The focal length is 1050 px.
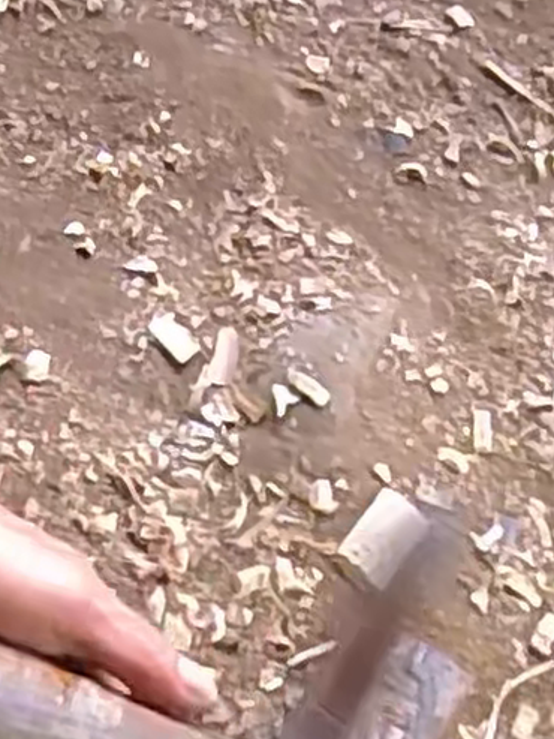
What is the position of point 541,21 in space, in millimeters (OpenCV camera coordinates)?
(222, -290, 858)

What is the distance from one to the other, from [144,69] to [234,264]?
0.581 feet

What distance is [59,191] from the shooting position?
75.7cm

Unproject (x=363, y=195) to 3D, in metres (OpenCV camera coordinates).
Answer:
(0.064, -0.130, 0.782)

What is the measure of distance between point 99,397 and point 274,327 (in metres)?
0.12

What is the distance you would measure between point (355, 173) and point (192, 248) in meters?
0.14

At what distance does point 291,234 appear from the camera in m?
0.76

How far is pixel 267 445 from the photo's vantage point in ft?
2.26

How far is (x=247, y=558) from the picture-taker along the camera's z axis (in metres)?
0.66

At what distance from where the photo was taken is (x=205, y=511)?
67.2 cm

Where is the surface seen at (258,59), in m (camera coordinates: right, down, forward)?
(-0.014, -0.244, 0.806)

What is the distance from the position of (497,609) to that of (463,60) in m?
0.42

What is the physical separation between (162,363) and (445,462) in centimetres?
19.3

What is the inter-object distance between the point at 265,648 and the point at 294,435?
0.409 feet

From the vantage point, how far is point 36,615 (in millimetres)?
363

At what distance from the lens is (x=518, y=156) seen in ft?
2.67

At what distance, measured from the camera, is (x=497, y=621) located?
67.7 cm

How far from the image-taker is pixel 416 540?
68.3cm

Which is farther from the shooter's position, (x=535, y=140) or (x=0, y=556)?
(x=535, y=140)
